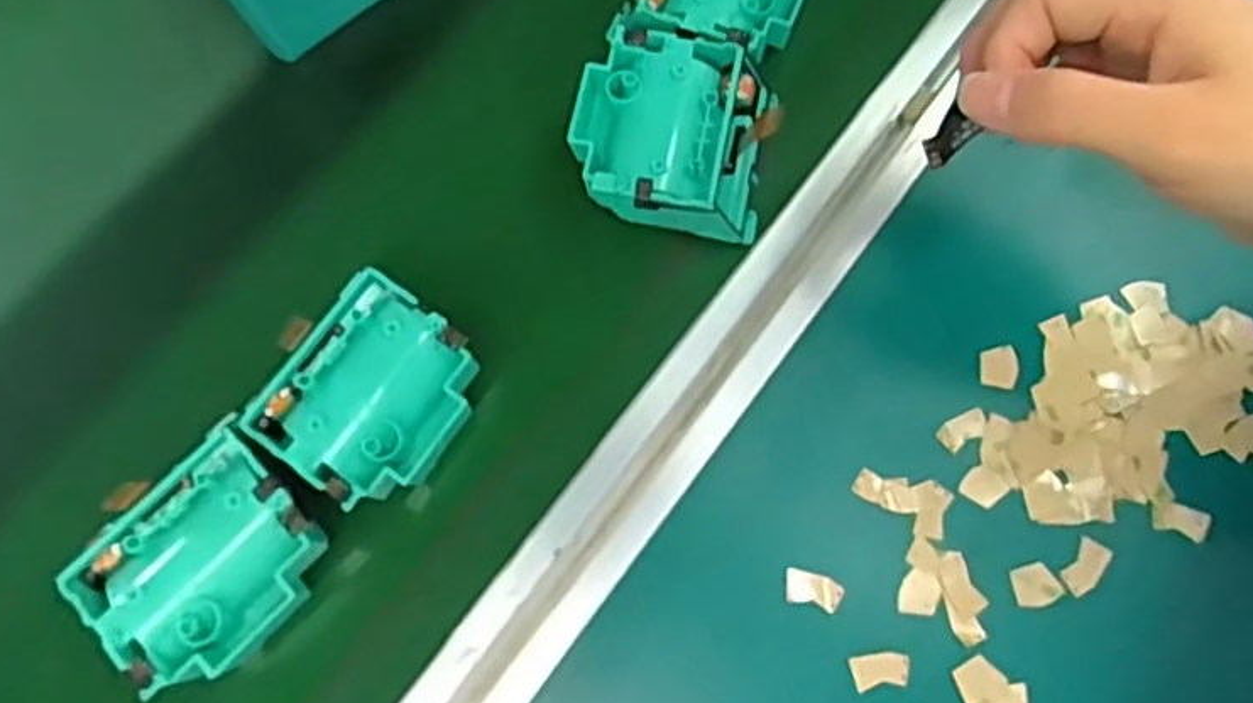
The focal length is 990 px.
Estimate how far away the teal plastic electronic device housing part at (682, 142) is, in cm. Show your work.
Opposite edges: (689, 31), (648, 226)
True span ≈ 8.4 cm
Span in pixels = sqrt((689 - 648)^2 + (226 - 31)^2) = 199 px
Depth = focal length * true span / span in pixels = 990 * 8.4 / 199 = 41.8 cm
